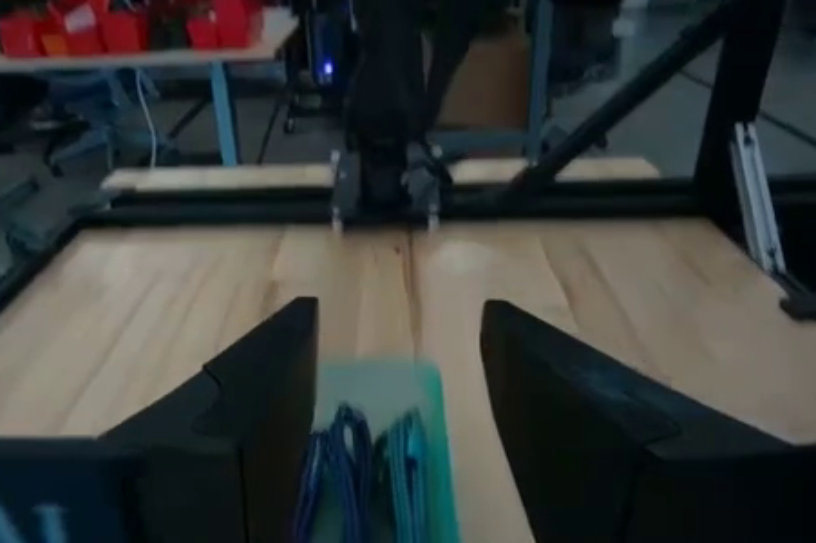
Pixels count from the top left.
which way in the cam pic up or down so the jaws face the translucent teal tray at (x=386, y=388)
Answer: Down.
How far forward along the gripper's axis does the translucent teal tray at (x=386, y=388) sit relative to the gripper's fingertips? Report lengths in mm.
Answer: About 216 millimetres.
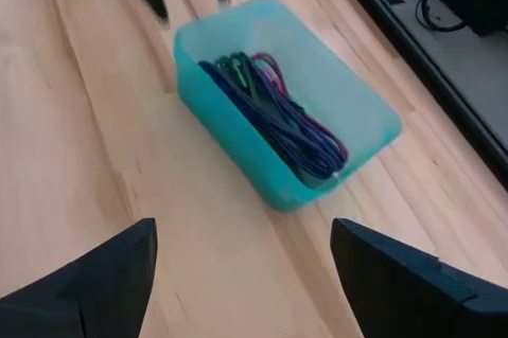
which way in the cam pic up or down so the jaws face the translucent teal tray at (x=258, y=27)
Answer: Up.
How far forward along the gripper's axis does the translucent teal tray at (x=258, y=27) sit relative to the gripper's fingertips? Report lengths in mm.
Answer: About 284 millimetres.
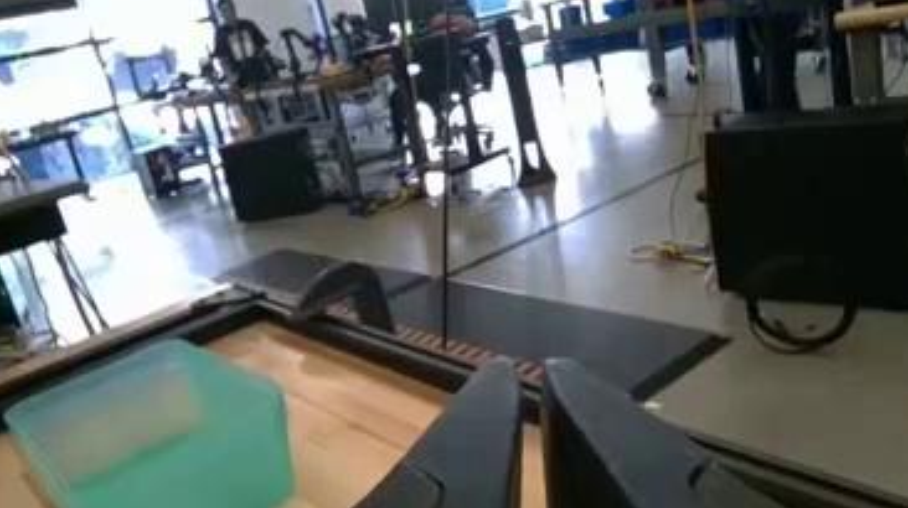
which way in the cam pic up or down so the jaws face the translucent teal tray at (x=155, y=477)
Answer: Down.
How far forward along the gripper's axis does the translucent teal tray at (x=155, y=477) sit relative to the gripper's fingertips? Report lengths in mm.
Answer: About 267 millimetres.
